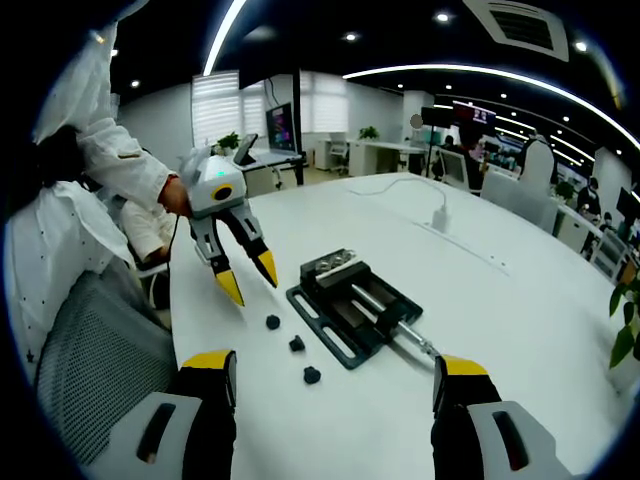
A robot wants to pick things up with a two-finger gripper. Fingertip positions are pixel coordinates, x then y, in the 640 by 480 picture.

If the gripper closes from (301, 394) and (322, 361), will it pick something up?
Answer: Yes

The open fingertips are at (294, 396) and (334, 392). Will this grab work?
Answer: No

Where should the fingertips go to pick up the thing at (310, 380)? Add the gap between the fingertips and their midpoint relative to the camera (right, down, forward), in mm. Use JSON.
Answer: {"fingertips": [[292, 379], [331, 375]], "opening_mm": 41, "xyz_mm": [-18, 128, 196]}

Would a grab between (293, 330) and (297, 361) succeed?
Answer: Yes

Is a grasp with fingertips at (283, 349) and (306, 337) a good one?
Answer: Yes

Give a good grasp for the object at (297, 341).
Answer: [[295, 368], [299, 325]]

